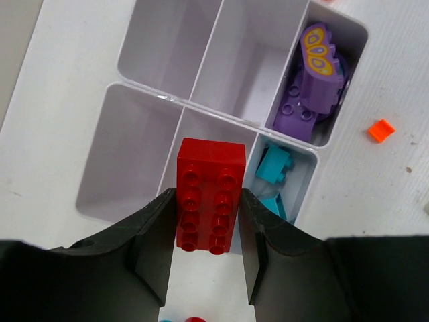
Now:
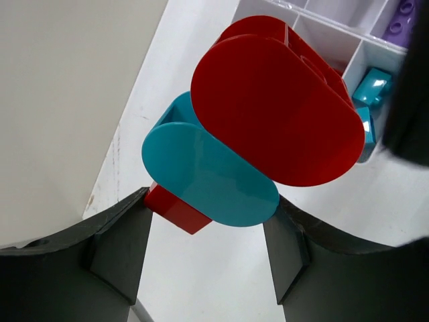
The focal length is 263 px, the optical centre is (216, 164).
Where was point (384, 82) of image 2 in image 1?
[284, 159]
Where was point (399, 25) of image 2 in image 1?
[289, 106]
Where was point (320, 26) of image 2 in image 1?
[211, 117]
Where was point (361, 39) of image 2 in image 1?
[257, 132]
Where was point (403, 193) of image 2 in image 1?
hidden
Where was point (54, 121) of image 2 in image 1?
out of view
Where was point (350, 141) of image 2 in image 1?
moved
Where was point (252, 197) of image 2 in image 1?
moved
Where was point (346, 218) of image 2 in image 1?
hidden
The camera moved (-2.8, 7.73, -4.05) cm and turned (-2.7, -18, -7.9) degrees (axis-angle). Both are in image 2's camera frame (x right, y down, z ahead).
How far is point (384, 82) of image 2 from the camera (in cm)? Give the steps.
Match in image 1: (284, 159)
Lens distortion: small
With the camera's turn undone = (284, 159) rotated by (2.7, 18, 7.9) degrees = (384, 162)
Disparity in y = 162 - 82 = 80 px
Pixels from centre = 162 - 164 = -2 px
Depth = (focal length · move down - pixels from centre · move ahead) / disparity = (263 · 7.73 - (-2) · (-4.05)) / 80 = (2032.99 - 8.1) / 80 = 2024.89 / 80 = 25.3 cm
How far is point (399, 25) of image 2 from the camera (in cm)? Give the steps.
Match in image 1: (289, 106)
Lens distortion: small
With the camera's turn undone = (289, 106) rotated by (2.7, 18, 7.9) degrees = (402, 101)
Disparity in y = 101 - 25 = 76 px
Pixels from centre = 101 - 164 = -63 px
Depth = (focal length · move down - pixels from centre · move ahead) / disparity = (263 · 7.73 - (-63) · (-4.05)) / 76 = (2032.99 - 255.15) / 76 = 1777.84 / 76 = 23.4 cm
